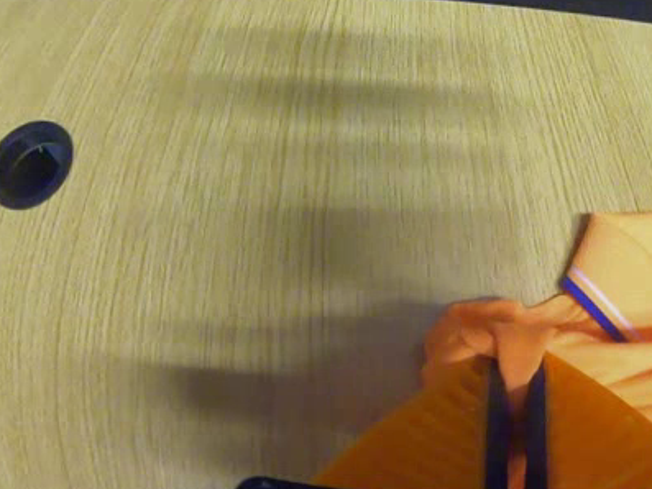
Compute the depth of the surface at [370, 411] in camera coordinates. 208mm
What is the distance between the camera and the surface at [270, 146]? 260mm
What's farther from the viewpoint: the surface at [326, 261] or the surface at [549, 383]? the surface at [326, 261]
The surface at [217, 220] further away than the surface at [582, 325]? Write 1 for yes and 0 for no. 1
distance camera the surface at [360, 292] 227mm
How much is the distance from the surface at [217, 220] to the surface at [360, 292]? 77mm
